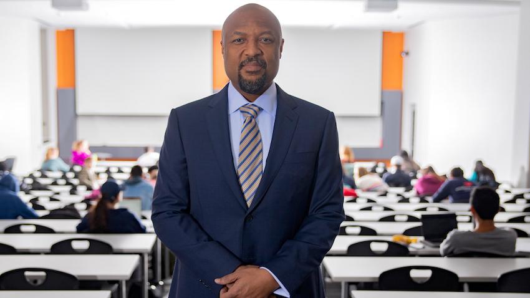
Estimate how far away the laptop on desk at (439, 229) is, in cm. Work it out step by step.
Edges: (421, 226), (457, 226)
Actual size ~ 28.6 cm
Size in the image = 457 - 421 = 36 px
Focal length ~ 520 px
Distance from the camera = focal length * actual size / size in the image = 520 * 28.6 / 36 = 413.1 cm
